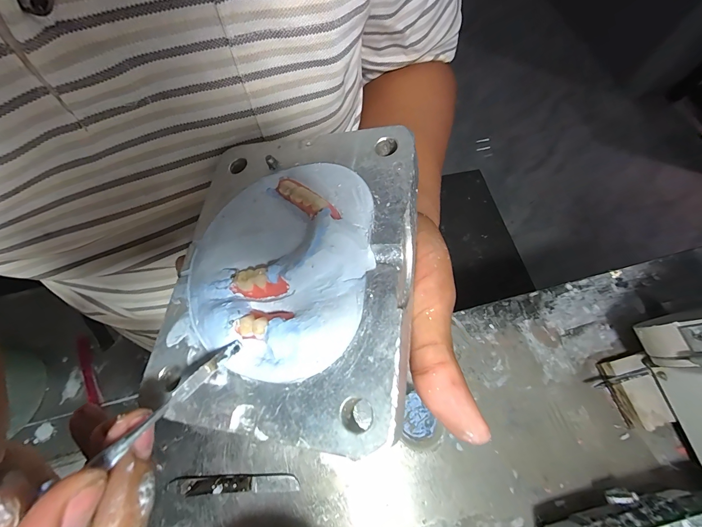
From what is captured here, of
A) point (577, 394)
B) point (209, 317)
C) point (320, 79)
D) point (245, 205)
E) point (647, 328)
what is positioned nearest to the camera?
point (209, 317)

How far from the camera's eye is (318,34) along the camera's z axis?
0.525ft

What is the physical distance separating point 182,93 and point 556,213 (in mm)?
2014

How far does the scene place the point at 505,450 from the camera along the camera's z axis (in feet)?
1.344

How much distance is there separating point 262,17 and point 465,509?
51.5cm

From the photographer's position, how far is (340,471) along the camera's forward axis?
1.319 feet

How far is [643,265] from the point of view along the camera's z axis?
52.9 cm

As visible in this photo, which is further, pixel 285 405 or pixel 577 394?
pixel 577 394

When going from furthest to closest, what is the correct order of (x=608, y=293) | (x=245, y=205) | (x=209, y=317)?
(x=608, y=293)
(x=245, y=205)
(x=209, y=317)

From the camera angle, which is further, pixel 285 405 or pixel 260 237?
pixel 260 237

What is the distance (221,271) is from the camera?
0.145 metres

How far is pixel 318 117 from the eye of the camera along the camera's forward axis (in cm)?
19.9

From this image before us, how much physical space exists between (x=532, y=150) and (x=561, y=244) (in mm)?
586

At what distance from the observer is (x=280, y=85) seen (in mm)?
176

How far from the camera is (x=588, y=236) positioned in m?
1.610

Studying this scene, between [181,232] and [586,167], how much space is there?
201.1cm

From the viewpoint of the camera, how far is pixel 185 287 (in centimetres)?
14.9

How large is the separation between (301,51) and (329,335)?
0.487ft

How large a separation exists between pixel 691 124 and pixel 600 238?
899 mm

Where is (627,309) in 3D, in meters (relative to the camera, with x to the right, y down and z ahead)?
(0.426, 0.070, 0.481)

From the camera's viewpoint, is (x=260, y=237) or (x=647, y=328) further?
(x=647, y=328)

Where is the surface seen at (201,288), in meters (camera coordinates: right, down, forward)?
(-0.069, 0.011, 0.144)

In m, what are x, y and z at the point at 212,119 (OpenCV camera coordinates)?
(-0.078, -0.081, 0.176)
